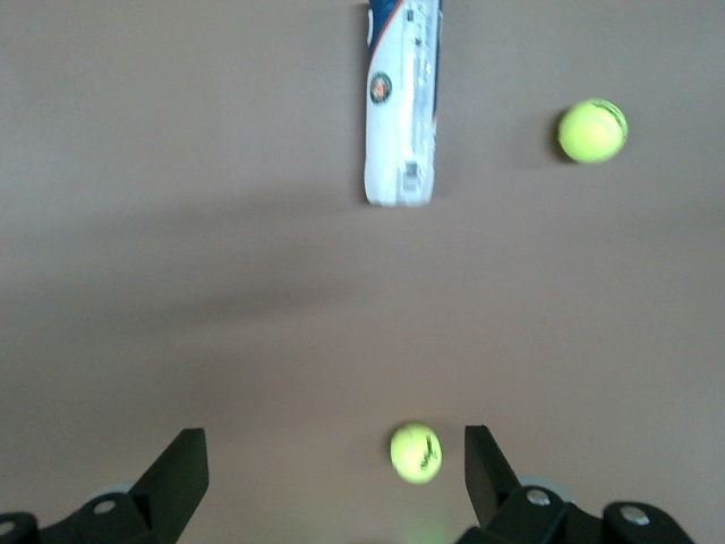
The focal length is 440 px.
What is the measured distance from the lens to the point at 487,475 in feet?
0.394

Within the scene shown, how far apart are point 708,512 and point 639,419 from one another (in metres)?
0.233

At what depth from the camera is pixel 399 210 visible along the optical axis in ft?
1.748

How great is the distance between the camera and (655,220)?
22.01 inches

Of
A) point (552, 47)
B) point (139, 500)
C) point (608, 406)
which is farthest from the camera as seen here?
point (608, 406)

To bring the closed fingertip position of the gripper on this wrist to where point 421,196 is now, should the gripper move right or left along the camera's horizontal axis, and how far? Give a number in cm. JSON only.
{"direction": "right", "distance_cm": 7.3}

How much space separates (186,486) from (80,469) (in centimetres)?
61.1

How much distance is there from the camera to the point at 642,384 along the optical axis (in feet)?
2.063

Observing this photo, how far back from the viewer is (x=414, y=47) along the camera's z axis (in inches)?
16.73

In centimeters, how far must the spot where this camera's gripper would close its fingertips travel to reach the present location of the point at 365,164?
37.1

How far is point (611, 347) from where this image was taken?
0.607 metres

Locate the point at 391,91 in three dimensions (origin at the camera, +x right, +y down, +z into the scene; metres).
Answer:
(0.026, -0.183, 0.439)

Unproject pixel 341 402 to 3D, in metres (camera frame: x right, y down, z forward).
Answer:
(-0.032, 0.177, 0.600)

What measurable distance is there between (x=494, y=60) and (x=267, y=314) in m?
0.403

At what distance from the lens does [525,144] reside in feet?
1.709

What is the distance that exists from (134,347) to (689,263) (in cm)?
73.6

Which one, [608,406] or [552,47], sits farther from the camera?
[608,406]

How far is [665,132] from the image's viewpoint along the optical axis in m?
0.528

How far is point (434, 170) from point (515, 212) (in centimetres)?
11.6

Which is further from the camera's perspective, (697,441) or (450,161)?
(697,441)

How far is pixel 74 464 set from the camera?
59.6cm

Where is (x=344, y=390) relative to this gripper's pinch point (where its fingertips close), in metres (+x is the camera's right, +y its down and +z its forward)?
(-0.017, 0.099, 0.431)

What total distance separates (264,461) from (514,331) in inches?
15.48

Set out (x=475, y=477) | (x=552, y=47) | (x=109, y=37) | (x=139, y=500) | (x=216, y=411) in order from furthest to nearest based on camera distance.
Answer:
(x=216, y=411) → (x=552, y=47) → (x=109, y=37) → (x=475, y=477) → (x=139, y=500)

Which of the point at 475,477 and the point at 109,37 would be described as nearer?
the point at 475,477

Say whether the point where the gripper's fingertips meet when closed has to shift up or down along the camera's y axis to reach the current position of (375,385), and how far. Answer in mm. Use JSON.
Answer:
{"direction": "down", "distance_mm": 93}

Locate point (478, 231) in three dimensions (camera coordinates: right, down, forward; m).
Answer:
(0.141, -0.052, 0.547)
